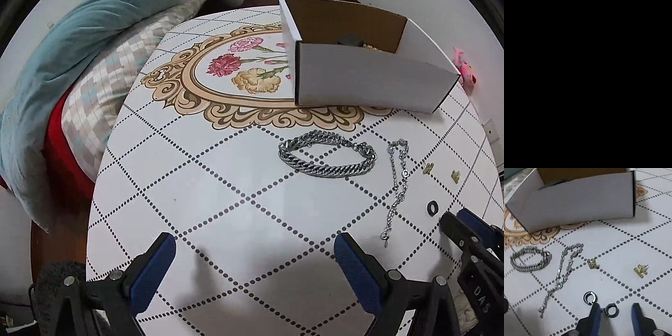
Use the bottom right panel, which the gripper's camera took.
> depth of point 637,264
5.5 inches, roughly.
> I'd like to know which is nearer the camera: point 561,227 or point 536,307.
Should be point 536,307.
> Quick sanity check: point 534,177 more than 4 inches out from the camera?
yes
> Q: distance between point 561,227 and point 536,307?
Approximately 4.7 inches.
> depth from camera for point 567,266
6.5 inches.
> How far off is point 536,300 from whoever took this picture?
6.0 inches or so.
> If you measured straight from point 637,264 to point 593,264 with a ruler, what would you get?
Around 1.9 inches, point to point.
